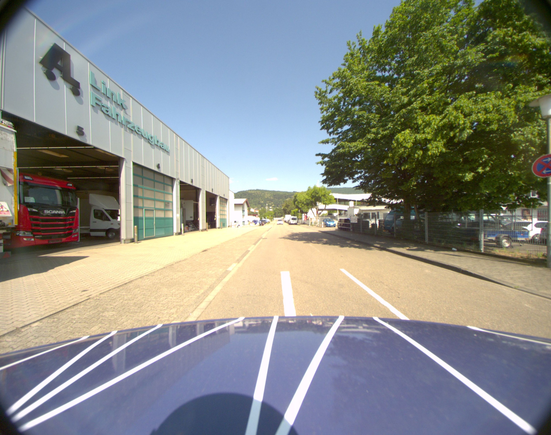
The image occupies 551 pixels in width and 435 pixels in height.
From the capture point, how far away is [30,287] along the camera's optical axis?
4530 millimetres

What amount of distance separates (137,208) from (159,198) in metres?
2.48

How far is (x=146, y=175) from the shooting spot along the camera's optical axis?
41.8 ft

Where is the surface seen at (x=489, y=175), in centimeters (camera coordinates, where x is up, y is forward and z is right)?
(152, 671, 737)

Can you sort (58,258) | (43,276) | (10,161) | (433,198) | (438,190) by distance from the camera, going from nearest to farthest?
(10,161)
(43,276)
(58,258)
(438,190)
(433,198)

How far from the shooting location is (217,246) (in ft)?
37.3

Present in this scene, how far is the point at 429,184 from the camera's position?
1021 centimetres

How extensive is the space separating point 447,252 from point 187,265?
31.3 ft

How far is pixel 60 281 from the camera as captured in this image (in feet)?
16.2

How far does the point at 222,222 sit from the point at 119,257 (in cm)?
1968

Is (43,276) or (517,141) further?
(517,141)

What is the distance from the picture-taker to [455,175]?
7652mm

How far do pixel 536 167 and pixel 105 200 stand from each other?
2111 centimetres

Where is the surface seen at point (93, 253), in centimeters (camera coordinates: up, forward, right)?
(-149, 859, -814)

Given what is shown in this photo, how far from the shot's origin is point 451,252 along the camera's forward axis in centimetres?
710

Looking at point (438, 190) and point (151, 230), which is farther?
point (151, 230)

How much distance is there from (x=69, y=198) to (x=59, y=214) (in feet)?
4.14

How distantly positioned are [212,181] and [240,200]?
22528mm

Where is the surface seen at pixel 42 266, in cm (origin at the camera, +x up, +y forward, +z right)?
(-152, 634, -766)

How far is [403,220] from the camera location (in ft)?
37.1

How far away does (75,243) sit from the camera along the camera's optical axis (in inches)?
381

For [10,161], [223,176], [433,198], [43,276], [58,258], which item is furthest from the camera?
[223,176]

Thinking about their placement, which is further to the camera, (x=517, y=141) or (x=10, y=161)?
(x=517, y=141)
